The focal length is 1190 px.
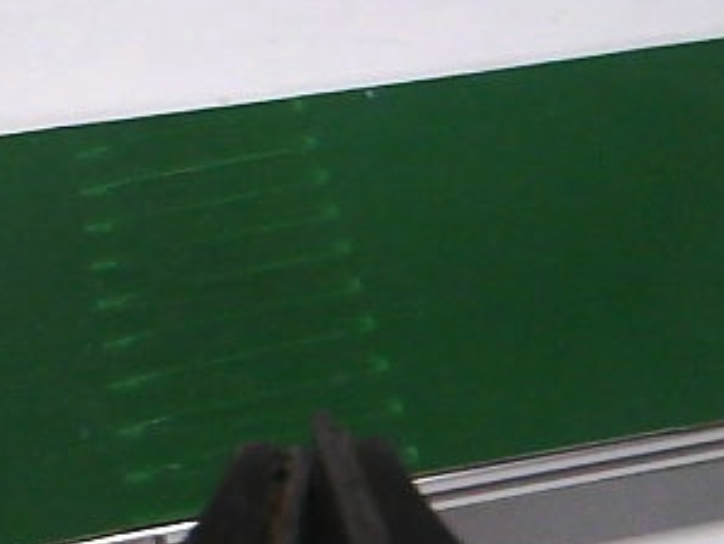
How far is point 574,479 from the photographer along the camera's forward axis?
34.8 cm

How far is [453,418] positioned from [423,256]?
5.7 cm

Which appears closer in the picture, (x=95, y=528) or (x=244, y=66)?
(x=95, y=528)

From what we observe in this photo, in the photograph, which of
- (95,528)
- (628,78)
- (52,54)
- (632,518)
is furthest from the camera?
(52,54)

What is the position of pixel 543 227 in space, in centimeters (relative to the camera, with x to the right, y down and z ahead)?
(5.8, -1.4, 38.3)

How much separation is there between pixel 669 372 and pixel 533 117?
0.10 metres

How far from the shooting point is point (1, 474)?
0.32m

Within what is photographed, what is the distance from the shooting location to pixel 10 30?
513mm

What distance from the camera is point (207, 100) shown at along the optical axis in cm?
49.8

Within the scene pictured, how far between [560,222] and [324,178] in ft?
0.25

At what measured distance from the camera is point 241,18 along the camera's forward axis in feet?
1.74

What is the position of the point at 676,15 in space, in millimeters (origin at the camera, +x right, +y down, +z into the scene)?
(143, -117, 550)

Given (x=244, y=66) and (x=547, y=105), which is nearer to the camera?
(x=547, y=105)

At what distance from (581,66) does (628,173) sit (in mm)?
50

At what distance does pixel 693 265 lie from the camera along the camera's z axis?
0.38 meters

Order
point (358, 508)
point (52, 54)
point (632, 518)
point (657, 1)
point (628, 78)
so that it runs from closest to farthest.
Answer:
point (358, 508) → point (632, 518) → point (628, 78) → point (52, 54) → point (657, 1)

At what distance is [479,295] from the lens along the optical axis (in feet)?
1.20

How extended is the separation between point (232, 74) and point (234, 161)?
5.05 inches

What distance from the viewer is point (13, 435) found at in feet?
1.07

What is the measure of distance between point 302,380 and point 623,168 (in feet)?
0.44

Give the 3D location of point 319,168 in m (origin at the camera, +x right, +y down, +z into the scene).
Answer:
(-0.014, -0.034, 0.390)

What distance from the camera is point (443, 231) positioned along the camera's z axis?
379 mm

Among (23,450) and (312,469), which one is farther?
(23,450)
